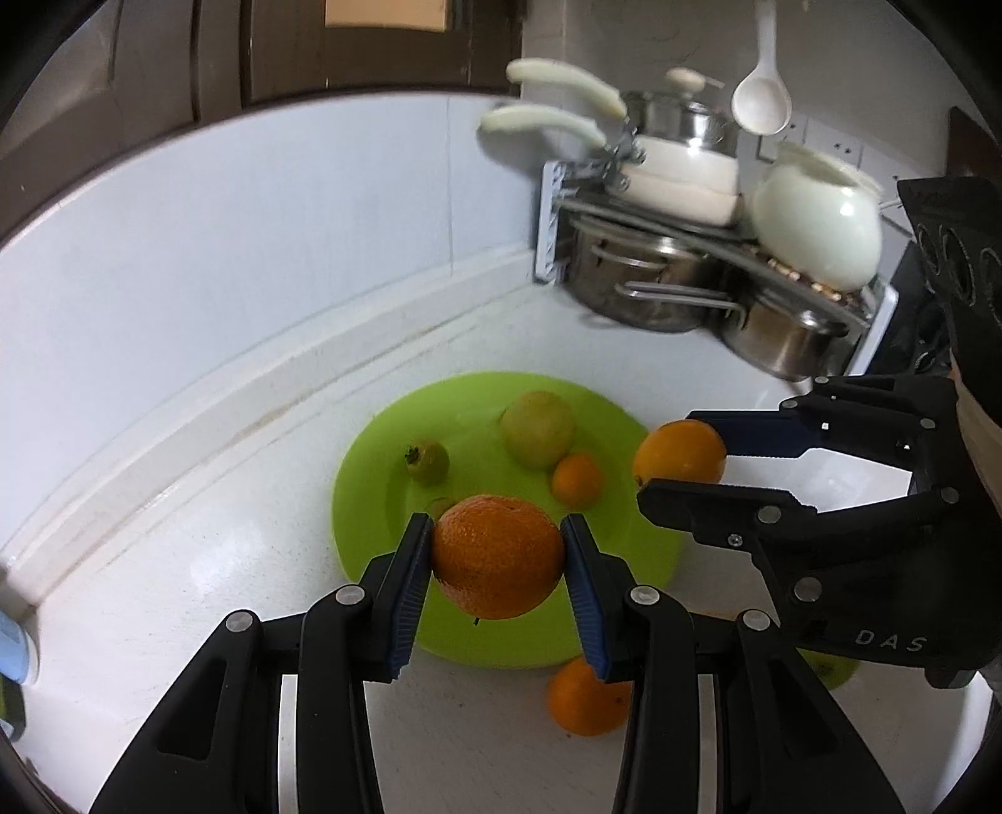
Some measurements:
Query: In pixel coordinates where y counts downward from the top row, which of the pale apple near (537, 430) or the large orange near (498, 553) has the smaller y value?
Result: The pale apple
Query: If the pale apple near (537, 430) is ranked as less distant from the camera than the large orange near (498, 553), is that ranking correct or wrong?
Result: Wrong
